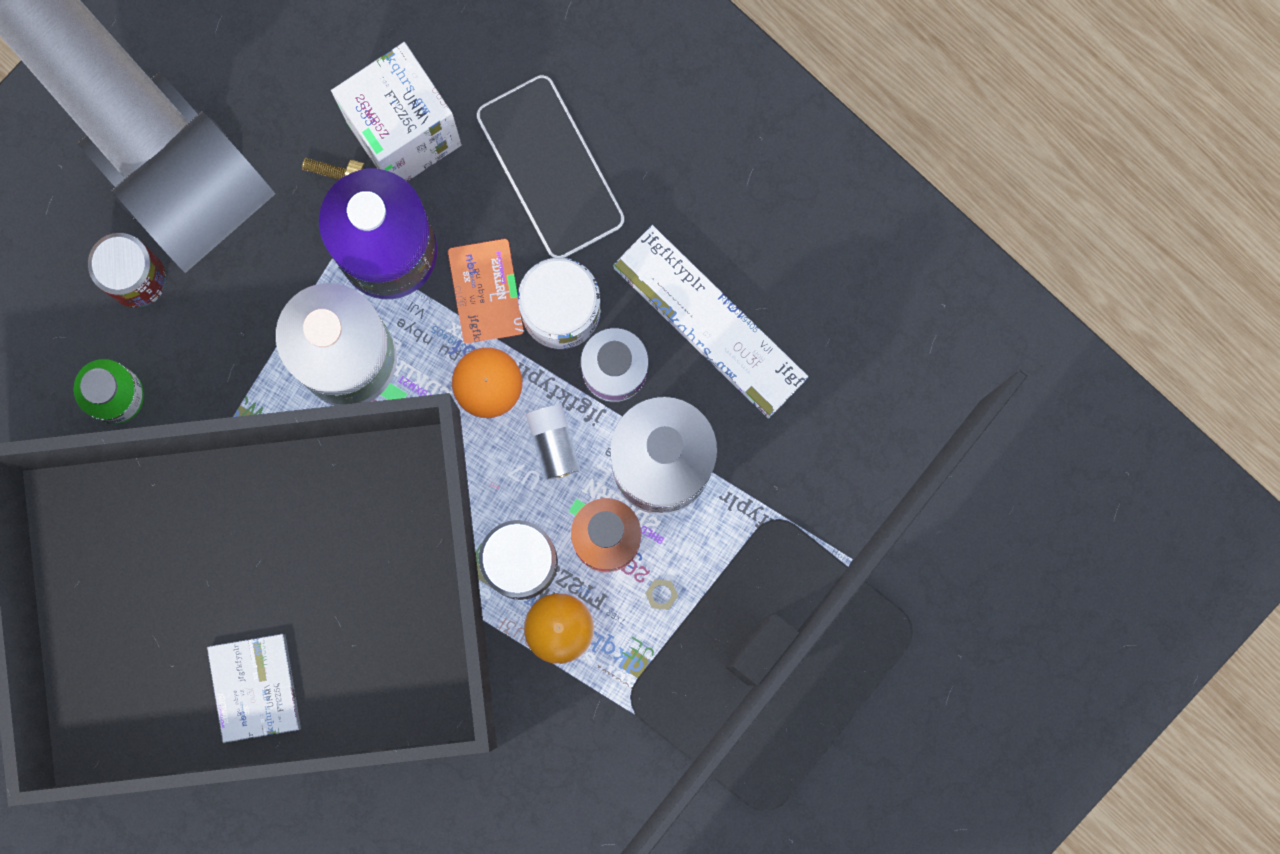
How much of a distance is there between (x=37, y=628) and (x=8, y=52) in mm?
1109

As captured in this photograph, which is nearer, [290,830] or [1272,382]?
[290,830]

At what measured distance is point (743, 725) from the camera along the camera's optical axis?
313.3 centimetres

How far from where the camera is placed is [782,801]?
360.6 cm

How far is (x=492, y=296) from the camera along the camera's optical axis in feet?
11.947

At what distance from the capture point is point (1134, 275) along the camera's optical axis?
14.837ft

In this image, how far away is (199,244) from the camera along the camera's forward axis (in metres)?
3.127

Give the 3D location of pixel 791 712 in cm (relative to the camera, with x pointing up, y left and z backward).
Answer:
(-25.1, -13.3, -361.1)

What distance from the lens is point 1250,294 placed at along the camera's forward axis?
14.834ft

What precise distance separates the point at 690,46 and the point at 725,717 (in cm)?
59.7

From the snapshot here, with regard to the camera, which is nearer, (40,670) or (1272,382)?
(40,670)

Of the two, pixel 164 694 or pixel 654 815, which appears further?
pixel 164 694

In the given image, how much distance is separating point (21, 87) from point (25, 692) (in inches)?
21.76

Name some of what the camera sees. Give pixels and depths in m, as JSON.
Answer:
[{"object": "bolt", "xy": [331, 169], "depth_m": 3.632}, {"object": "box", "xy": [710, 321], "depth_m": 3.608}]

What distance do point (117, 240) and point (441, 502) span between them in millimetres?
372

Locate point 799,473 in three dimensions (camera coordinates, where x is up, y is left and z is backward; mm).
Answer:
(-41, -141, -3636)

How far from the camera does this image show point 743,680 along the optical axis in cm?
354.4

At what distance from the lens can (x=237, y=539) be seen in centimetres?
362.5
